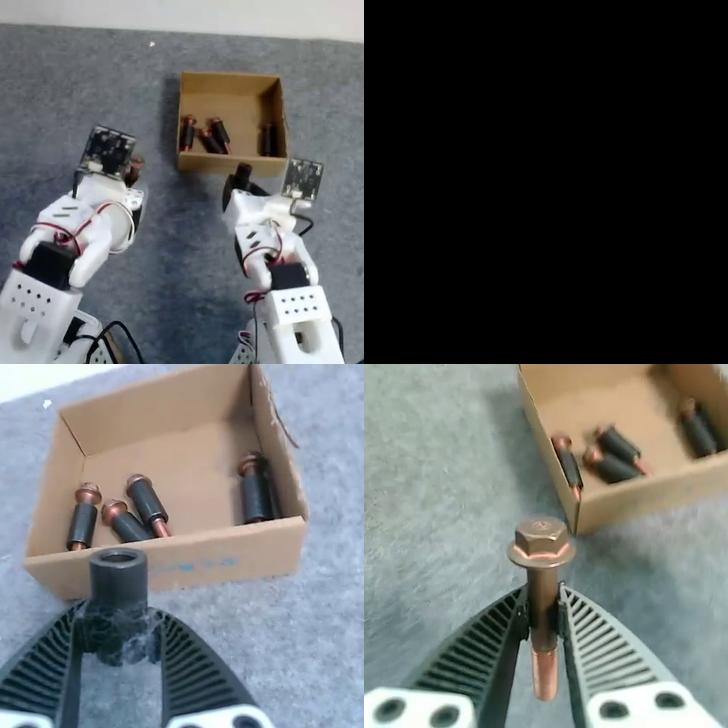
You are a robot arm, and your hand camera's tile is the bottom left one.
Operator: Before I do anything, I need to know how wide the dark sleeve @ (x=117, y=591) is.
Robot: around 1.6 cm
Operator: Find the depth of the dark sleeve @ (x=117, y=591).
Robot: around 9.3 cm
